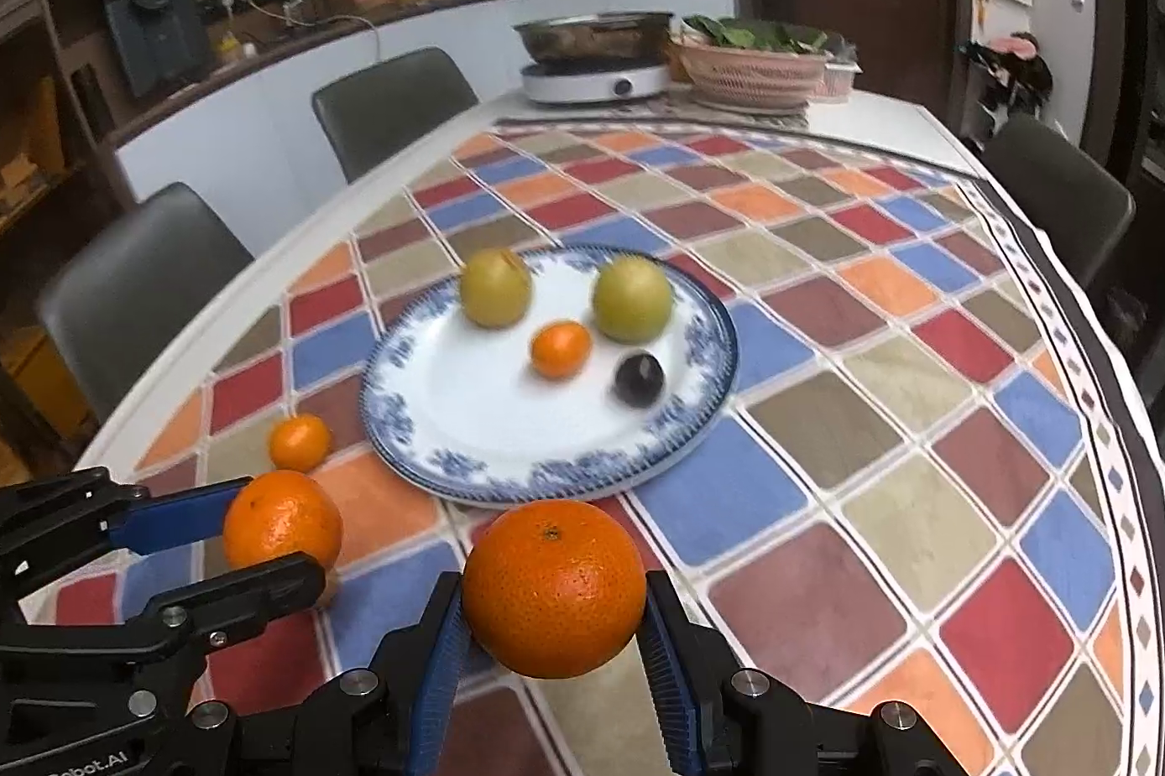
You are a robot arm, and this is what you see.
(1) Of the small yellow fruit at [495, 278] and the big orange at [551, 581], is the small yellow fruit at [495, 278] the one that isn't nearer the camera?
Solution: Yes.
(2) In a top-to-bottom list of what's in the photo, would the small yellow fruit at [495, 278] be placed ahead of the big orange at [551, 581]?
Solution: Yes.
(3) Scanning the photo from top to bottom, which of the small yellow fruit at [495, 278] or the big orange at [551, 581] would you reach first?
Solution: The small yellow fruit.
